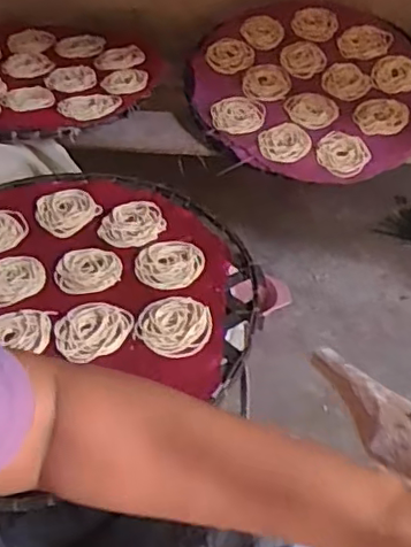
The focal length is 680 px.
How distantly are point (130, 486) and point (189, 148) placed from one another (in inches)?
23.42

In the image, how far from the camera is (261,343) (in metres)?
1.10

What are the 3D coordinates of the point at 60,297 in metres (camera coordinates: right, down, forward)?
(-0.142, 0.023, 0.673)

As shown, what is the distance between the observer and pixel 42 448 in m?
0.41

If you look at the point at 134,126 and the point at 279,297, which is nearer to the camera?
the point at 134,126

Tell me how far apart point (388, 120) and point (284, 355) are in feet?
1.32

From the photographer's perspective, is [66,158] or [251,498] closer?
[251,498]

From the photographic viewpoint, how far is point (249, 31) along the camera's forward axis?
101.0 centimetres

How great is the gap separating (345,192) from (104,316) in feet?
2.68

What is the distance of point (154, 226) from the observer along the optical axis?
2.422ft

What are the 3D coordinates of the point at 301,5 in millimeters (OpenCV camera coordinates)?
(149, -418, 1033)

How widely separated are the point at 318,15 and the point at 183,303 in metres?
0.61

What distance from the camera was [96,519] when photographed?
1.957 feet

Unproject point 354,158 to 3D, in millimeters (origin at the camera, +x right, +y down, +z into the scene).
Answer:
(194, -151, 882)

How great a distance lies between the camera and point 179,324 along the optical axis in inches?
25.06

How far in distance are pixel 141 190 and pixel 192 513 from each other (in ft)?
1.46

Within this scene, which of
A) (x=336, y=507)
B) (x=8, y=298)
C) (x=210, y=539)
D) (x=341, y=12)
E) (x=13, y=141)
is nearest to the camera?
(x=336, y=507)

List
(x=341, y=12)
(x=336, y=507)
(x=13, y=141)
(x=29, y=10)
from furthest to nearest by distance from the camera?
(x=29, y=10) → (x=341, y=12) → (x=13, y=141) → (x=336, y=507)

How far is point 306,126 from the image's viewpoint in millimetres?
922

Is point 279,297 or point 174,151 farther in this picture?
point 279,297

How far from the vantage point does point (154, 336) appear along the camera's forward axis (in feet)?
2.07

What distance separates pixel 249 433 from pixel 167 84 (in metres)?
0.69

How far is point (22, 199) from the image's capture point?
2.506 ft
